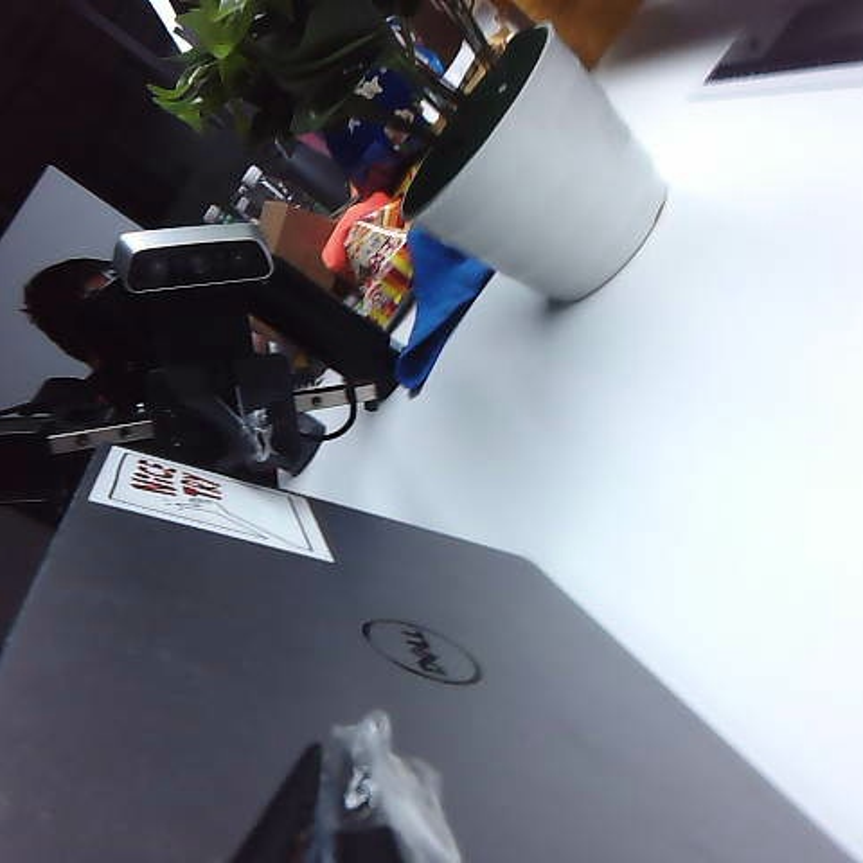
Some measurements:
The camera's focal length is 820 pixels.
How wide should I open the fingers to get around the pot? Roughly 5.9 inches
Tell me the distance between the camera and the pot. Roughly 18.1 inches
